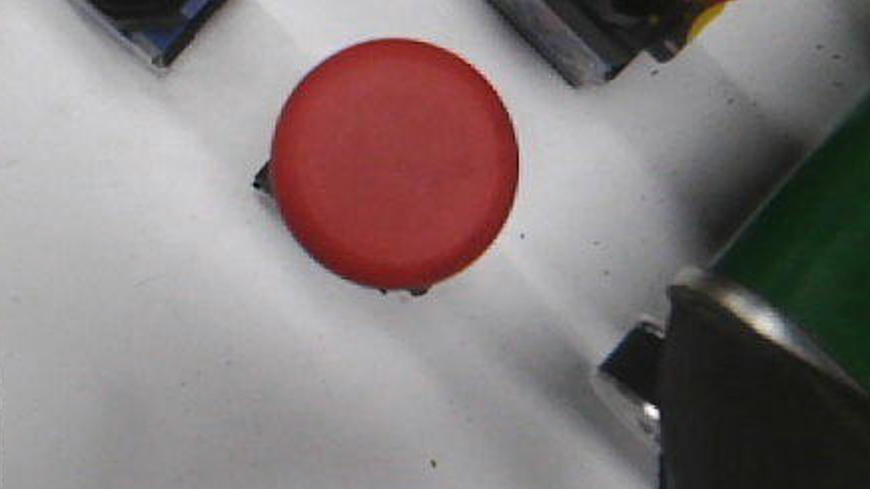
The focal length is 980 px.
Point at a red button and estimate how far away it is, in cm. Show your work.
Location: (394, 142)
Edge pixels: (395, 40), (395, 288)
Size in the image = 288 - 40 = 248 px
Real size ~ 3.8 cm
Distance = focal length * real size / size in the image = 980 * 3.8 / 248 = 15.0 cm
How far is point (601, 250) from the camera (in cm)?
22.4
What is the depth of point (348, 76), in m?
0.150
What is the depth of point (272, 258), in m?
0.220
